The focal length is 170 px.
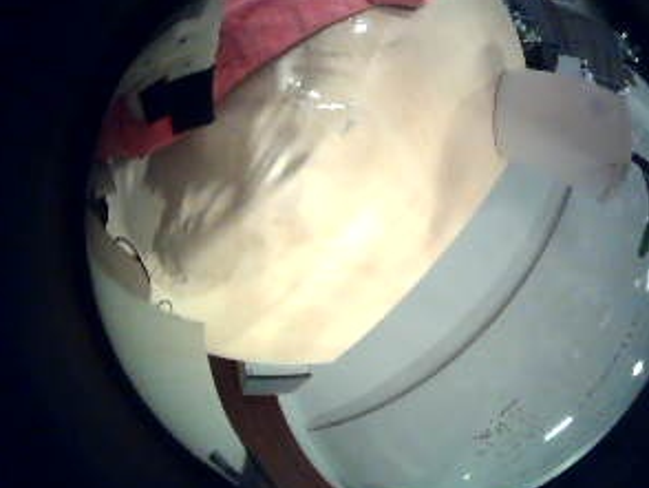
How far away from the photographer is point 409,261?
222mm

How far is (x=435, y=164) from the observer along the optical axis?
137 mm

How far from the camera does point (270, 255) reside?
15.5cm

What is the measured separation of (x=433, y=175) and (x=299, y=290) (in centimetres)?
20.0

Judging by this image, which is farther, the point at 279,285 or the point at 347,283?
the point at 347,283

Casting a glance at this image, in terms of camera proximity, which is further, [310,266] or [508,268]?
[508,268]

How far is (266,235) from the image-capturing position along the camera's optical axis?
143 mm

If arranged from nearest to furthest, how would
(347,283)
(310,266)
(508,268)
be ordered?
1. (310,266)
2. (347,283)
3. (508,268)

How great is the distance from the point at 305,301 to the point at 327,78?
0.22m

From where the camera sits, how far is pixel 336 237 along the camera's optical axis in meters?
0.16

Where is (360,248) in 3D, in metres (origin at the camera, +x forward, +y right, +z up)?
(0.178, 0.039, -0.005)

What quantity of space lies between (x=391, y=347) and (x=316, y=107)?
2.896 feet

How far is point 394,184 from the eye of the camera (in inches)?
5.58

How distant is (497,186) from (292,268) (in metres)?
0.90

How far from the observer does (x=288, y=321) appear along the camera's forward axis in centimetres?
21.8

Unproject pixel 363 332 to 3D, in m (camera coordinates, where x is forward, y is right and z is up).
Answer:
(0.308, 0.065, -0.177)

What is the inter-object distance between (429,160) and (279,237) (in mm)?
166

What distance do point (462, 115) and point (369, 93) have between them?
122mm

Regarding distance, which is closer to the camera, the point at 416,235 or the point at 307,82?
the point at 307,82

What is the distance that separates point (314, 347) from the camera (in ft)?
0.94

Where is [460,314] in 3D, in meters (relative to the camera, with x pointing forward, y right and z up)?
(0.486, 0.502, -0.309)

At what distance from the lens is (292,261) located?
165 mm

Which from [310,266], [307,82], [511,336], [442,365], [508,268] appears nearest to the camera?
[307,82]
